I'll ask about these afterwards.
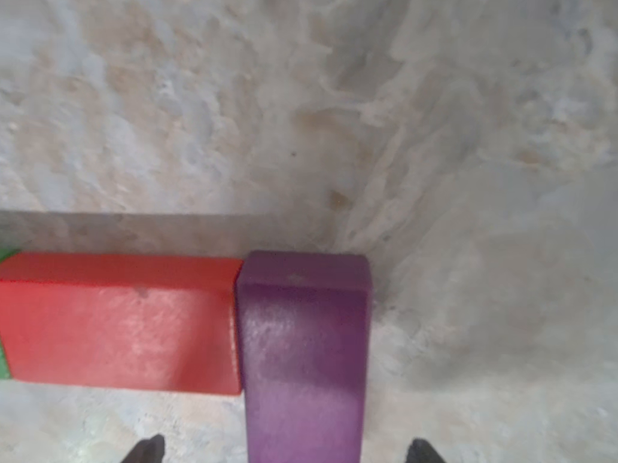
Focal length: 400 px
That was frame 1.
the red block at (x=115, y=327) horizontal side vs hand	left
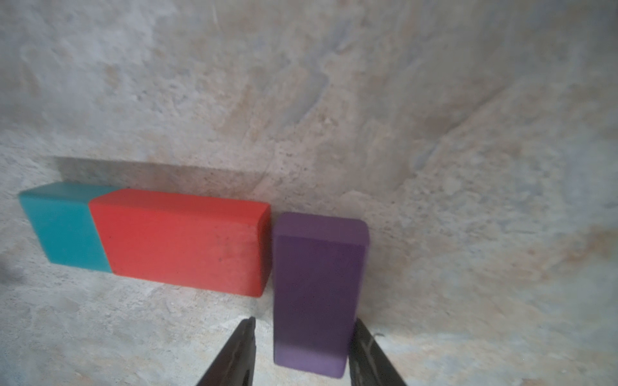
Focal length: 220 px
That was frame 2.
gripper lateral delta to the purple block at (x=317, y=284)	right: 0.005 m
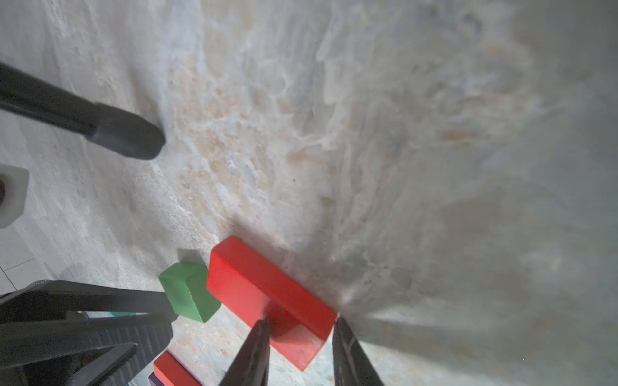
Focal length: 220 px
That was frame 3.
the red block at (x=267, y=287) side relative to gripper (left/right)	left
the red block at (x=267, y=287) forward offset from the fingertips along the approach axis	0.007 m
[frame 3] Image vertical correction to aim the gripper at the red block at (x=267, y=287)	up
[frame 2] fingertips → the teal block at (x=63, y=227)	0.100 m
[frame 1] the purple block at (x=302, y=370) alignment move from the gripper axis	right: 0.004 m; up: 0.018 m
